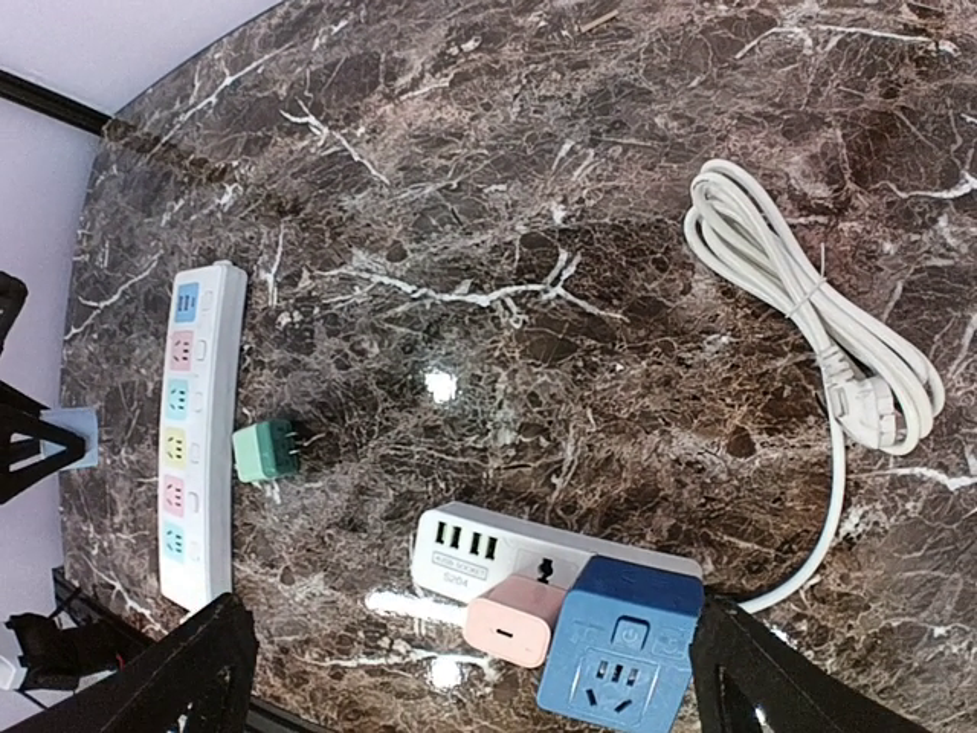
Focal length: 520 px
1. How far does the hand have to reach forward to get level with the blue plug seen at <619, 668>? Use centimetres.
approx. 4.9 cm
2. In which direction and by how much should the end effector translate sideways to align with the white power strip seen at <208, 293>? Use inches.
left: 8.7 in
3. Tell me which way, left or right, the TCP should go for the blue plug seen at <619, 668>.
right
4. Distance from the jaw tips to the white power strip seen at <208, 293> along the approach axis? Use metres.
approx. 0.318 m
